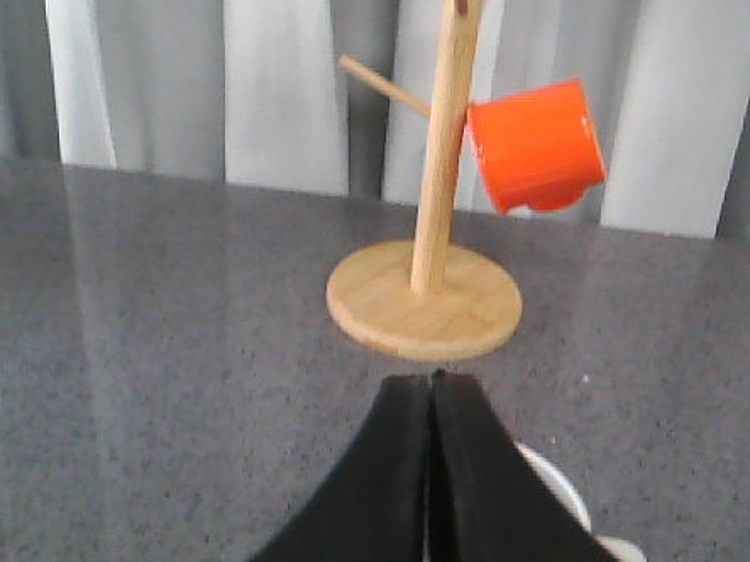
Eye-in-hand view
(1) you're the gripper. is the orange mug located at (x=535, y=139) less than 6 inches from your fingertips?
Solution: no
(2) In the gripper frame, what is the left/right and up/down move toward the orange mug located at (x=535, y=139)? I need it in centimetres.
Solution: right by 5.6 centimetres, down by 4.4 centimetres
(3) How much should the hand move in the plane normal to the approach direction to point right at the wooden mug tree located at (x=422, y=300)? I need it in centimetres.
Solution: left by 0.8 centimetres, down by 16.1 centimetres
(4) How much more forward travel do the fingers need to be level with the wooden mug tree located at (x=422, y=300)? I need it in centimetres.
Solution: 39.8 centimetres
